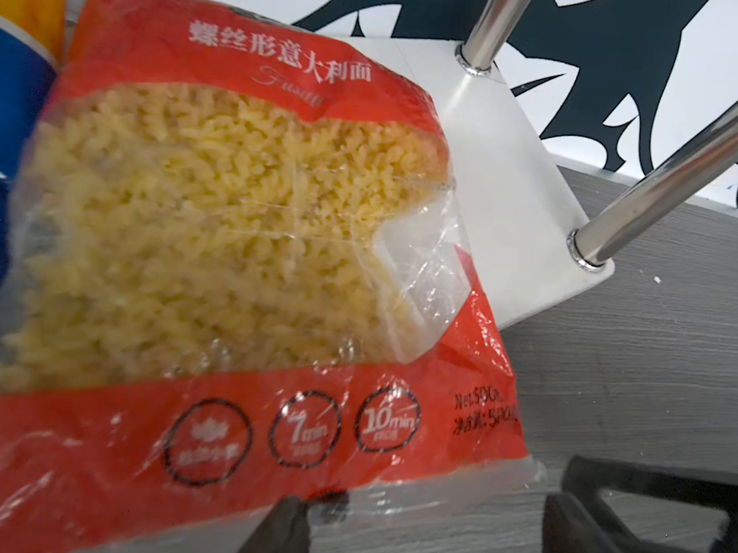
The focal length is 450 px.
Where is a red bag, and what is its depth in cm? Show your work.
Position in the image: (242, 344)
Edge pixels: (85, 7), (205, 519)
Span in the image = √((205 − 85)² + (519 − 7)²) = 526 px
True span ≈ 17.1 cm
Distance = focal length × true span / span in the image = 450 × 17.1 / 526 = 14.6 cm
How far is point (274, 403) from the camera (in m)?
0.132
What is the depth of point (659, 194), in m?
0.239
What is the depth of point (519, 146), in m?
0.316
